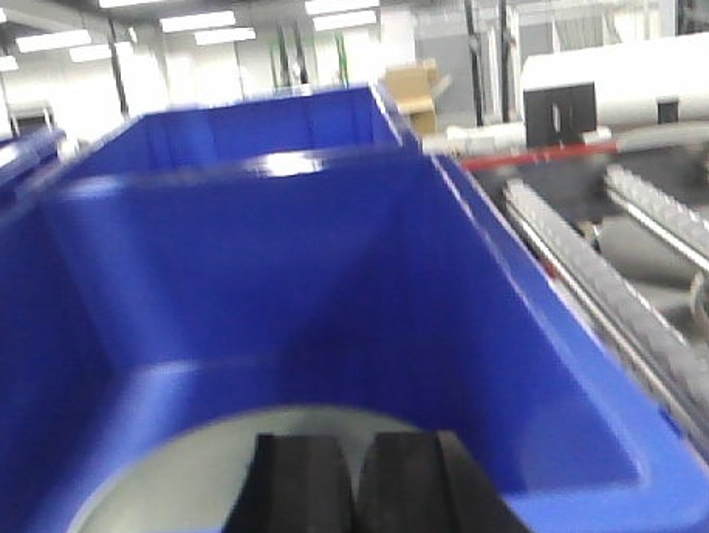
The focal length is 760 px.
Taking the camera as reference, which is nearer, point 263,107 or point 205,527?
point 205,527

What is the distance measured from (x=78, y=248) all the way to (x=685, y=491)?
54.8 centimetres

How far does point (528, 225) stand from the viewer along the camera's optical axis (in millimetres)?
1008

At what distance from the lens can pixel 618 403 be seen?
0.250 m

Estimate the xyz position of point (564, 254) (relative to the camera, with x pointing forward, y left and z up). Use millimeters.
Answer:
(876, -238, 13)

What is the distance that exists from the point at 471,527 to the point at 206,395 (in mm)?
560

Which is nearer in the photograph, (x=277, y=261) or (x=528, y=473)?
(x=528, y=473)

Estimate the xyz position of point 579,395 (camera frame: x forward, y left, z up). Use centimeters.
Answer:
(26.8, -7.8, -4.5)

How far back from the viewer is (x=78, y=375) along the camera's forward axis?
640 mm

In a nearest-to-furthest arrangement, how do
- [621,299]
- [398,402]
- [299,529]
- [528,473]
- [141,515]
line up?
[299,529] < [528,473] < [141,515] < [398,402] < [621,299]

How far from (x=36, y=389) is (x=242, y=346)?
0.175 m

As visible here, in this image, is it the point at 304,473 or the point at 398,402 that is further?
the point at 398,402

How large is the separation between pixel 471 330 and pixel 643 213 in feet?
2.093

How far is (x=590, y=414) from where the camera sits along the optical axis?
0.847ft

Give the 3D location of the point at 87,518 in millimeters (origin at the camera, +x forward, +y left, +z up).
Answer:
(465, 161, -152)

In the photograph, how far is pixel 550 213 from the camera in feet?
3.288

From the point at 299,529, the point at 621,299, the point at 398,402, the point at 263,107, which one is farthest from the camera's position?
the point at 263,107

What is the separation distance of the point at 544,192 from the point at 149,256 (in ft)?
2.290

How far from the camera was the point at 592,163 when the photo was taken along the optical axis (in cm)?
116.4

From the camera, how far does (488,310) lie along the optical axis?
1.366 ft

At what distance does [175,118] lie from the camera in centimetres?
108.4

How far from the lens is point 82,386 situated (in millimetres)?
644
